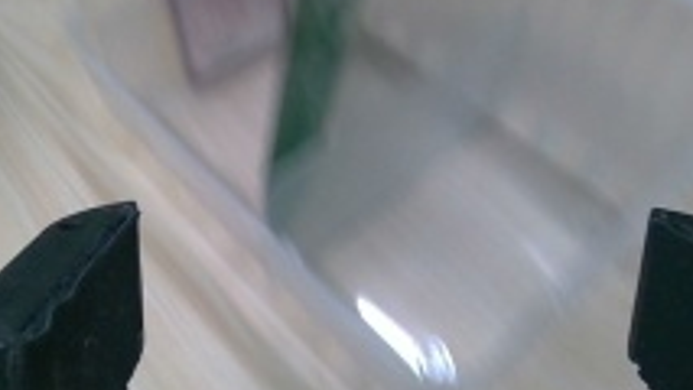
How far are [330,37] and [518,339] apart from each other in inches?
5.10

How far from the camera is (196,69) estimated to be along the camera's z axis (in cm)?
32.3

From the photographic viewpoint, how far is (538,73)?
28.9 centimetres

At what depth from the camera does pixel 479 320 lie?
0.262m

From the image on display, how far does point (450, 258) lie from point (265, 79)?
128mm

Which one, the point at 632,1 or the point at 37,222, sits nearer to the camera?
the point at 632,1

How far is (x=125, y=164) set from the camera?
12.06 inches

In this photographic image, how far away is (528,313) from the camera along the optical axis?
0.263 meters

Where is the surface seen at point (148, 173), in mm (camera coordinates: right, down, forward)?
(-86, -9, 303)

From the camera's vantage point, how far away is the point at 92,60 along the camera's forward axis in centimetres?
27.3

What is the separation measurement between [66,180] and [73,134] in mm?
27

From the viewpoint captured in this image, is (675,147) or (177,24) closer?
(675,147)

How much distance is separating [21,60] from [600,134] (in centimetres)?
27.4

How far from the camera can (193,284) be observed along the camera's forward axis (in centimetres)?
27.0

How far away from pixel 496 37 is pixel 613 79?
0.054 meters

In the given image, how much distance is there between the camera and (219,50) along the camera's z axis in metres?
0.325

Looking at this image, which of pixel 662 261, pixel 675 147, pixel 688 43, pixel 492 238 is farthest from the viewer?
pixel 492 238

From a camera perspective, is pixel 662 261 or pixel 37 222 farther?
pixel 37 222

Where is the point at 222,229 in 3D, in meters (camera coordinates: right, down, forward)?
(-0.050, 0.014, 0.285)

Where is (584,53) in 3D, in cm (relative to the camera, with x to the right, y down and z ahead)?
(8.8, -5.3, 26.8)

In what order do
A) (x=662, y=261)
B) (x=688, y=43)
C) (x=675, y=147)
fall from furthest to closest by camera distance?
(x=675, y=147) → (x=688, y=43) → (x=662, y=261)

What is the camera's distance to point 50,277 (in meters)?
0.073

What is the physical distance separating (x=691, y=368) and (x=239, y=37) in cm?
27.5
